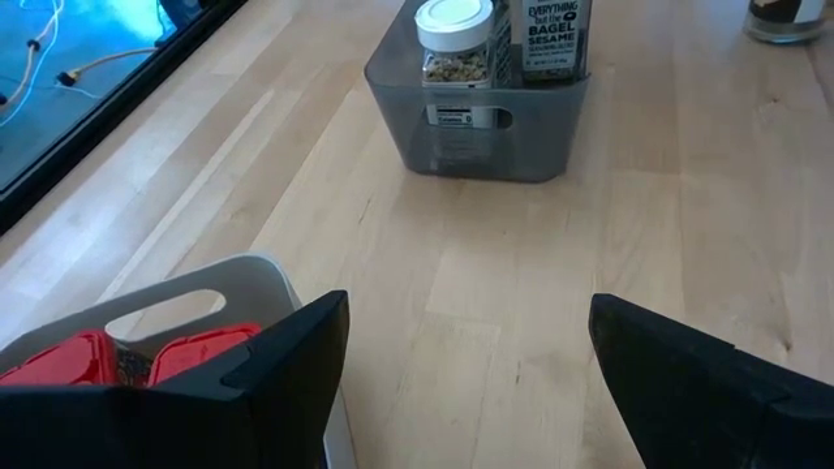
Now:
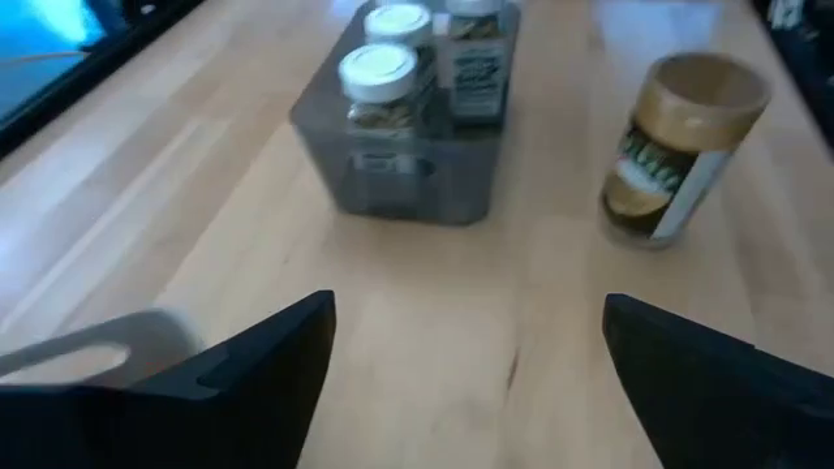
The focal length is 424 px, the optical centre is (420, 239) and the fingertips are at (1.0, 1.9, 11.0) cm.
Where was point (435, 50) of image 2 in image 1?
[509, 1]
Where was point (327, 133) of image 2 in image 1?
[401, 88]
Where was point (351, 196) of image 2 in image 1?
[423, 154]
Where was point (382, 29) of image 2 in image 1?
out of view
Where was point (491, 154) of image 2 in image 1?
[574, 103]
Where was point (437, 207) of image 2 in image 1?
[513, 163]
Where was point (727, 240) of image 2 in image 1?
out of view
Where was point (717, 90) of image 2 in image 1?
out of view
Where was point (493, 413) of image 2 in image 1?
[578, 367]
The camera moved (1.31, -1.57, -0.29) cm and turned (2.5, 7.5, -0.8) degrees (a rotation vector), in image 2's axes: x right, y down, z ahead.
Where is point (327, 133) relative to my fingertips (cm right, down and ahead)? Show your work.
In image 1: (401, 88)
Lens distortion: small
Without the rotation = (401, 88) rotated by (-2.5, -7.5, 0.8) degrees = (347, 106)
Parallax in y = 106 - 133 = -27 px
Pixels from centre = 106 - 239 = -133 px
Depth = (focal length × move down - pixels from centre × move ahead) / parallax = (424 × (-1.57) - (-133) × (-0.29)) / (-27) = (-665.68 - 38.57) / (-27) = -704.25 / (-27) = 26.1 cm
Right of the camera = (x - centre x) × depth / focal length = (327 - 420) × 26.1 / 424 = -5.7 cm
Down from the camera = (y - centre y) × depth / focal length = (133 - 239) × 26.1 / 424 = -6.5 cm
From the fingertips = (right, down, depth) - fingertips = (-5.7, -6.5, 26.1) - (1.0, 1.9, 11.0) = (-6.7, -8.4, 15.1) cm
Is that point where the fingertips would close? no
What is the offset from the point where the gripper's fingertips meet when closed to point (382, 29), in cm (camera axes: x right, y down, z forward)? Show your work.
In image 1: out of view, so can't triangulate
Estimated depth ≈ 26.8 cm
Right of the camera ≈ -2.5 cm
Down from the camera ≈ -13.4 cm
From the fingertips = (right, down, depth) - fingertips = (-2.5, -13.4, 26.8) - (1.0, 1.9, 11.0) = (-3.5, -15.3, 15.8) cm
Is that point where the fingertips would close? no
